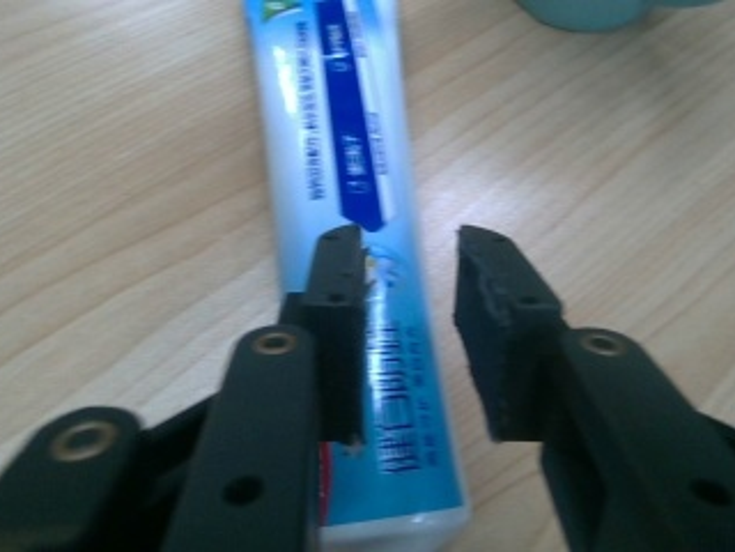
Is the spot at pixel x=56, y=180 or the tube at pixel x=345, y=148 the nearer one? the tube at pixel x=345, y=148
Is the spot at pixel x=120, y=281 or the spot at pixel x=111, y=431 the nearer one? the spot at pixel x=111, y=431
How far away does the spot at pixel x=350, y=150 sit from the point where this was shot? 14.0 cm
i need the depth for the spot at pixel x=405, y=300 13.3 cm
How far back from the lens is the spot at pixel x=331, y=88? 14.7 cm
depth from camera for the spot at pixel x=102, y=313 14.8 cm
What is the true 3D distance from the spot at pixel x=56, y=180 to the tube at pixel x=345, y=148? 9.7 cm
